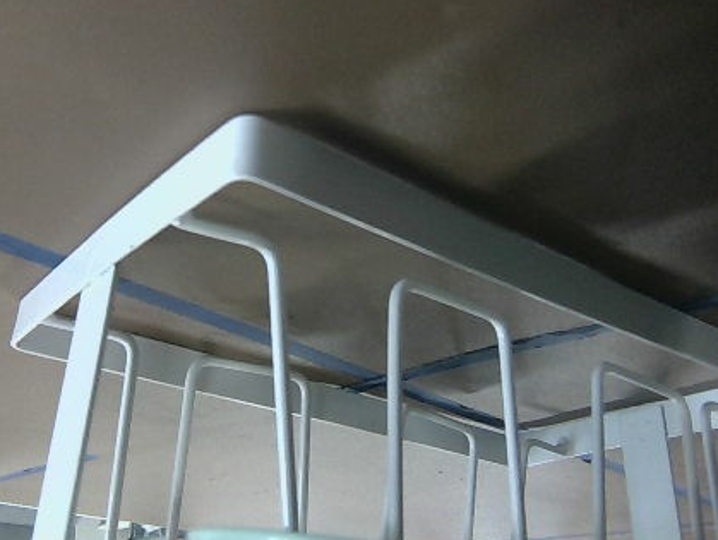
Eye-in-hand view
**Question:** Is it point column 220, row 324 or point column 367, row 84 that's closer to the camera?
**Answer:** point column 367, row 84

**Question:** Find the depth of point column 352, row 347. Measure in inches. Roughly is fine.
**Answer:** approx. 11 inches

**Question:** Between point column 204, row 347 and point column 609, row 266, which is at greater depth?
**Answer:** point column 204, row 347

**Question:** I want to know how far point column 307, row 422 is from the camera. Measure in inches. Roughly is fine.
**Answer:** approx. 12 inches

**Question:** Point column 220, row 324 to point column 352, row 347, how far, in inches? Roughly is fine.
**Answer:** approx. 2 inches

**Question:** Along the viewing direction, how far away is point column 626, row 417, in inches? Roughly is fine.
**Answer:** approx. 13 inches

